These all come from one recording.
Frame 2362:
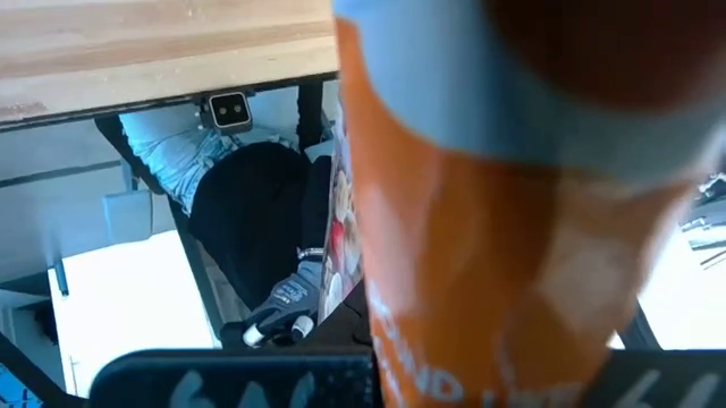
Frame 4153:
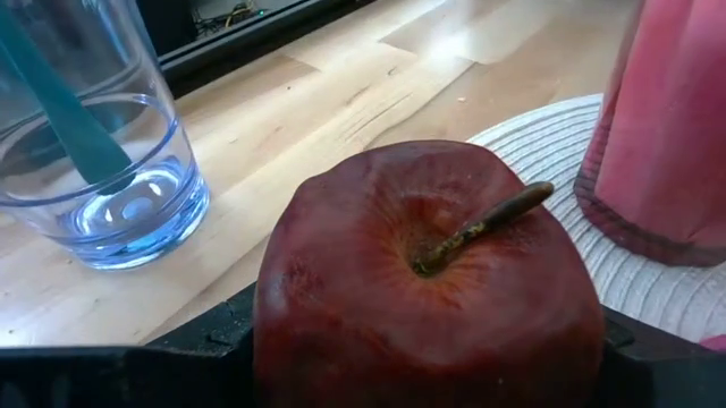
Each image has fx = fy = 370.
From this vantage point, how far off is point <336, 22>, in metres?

0.30 m.

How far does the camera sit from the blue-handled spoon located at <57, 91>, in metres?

0.10 m.

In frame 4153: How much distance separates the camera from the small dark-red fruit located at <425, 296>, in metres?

0.06 m.

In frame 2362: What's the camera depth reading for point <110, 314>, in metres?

2.35 m.

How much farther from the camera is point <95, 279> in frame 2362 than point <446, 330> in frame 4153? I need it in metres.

2.36 m.

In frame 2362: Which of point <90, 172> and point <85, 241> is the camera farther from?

Point <85, 241>.

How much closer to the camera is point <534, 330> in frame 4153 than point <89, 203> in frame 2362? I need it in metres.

2.05 m.

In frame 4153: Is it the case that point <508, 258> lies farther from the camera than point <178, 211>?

No.

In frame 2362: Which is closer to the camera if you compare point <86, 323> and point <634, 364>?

Point <634, 364>.

